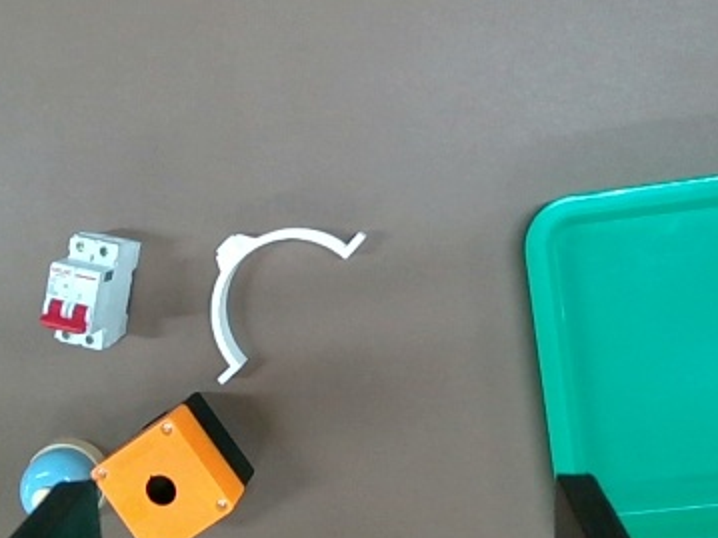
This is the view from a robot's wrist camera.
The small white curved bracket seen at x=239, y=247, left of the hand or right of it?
Left
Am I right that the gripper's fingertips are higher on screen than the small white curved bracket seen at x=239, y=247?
No
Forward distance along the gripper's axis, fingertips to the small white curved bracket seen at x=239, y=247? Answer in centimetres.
~40 centimetres
